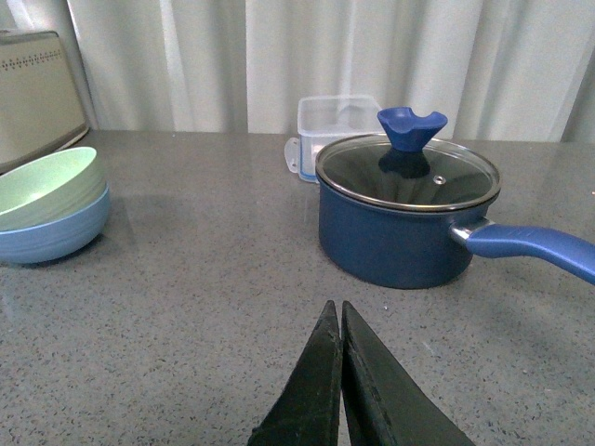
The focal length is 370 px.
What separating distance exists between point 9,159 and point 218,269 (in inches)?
16.07

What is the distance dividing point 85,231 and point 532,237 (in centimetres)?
38.2

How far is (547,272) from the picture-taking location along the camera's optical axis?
354mm

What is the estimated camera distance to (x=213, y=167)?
22.86 inches

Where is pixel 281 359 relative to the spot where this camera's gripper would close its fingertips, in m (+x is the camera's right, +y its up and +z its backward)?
(-0.020, -0.074, -0.170)

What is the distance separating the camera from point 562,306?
31.6 centimetres

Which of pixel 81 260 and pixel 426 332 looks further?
pixel 81 260

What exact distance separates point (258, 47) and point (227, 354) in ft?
1.79

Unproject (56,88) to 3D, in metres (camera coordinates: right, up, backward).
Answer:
(-0.418, 0.240, -0.633)

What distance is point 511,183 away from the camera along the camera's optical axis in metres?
0.54

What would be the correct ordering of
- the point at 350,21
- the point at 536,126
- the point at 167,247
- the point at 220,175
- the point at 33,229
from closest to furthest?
the point at 33,229 < the point at 167,247 < the point at 220,175 < the point at 350,21 < the point at 536,126

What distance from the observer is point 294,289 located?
13.23 inches

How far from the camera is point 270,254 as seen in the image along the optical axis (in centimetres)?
38.3

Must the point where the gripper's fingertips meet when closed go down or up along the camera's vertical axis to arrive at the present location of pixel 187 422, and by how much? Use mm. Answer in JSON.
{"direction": "down", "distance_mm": 100}

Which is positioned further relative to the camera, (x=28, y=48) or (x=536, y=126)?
(x=536, y=126)

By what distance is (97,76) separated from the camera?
689 mm

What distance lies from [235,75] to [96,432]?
0.63 meters

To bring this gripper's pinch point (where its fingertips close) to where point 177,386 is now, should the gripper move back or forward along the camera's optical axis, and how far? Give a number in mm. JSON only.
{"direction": "forward", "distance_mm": 151}

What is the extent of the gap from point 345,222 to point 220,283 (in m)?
0.13

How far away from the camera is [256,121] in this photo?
718 mm

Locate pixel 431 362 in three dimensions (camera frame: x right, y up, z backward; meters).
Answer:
(0.097, -0.098, -0.267)

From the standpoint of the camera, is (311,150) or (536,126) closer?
(311,150)

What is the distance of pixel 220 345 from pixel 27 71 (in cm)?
56.7

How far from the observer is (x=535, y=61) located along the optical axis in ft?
2.04

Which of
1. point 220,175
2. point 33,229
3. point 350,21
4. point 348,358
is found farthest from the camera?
point 350,21

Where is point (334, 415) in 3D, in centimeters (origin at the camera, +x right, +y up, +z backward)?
(0.6, -3.2, -6.3)

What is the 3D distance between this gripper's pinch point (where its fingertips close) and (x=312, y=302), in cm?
22.6
